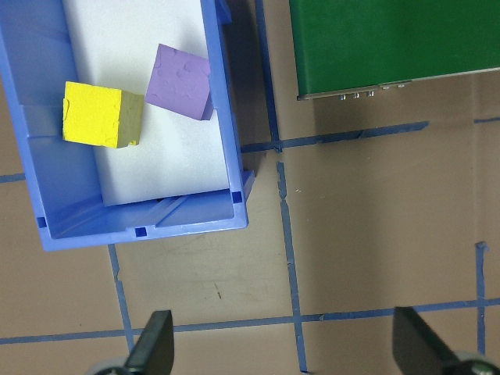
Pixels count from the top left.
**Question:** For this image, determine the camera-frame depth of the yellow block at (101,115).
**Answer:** 367 mm.

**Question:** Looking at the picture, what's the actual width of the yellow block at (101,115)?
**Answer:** 82 mm.

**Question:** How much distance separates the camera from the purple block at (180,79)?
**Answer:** 357 mm.

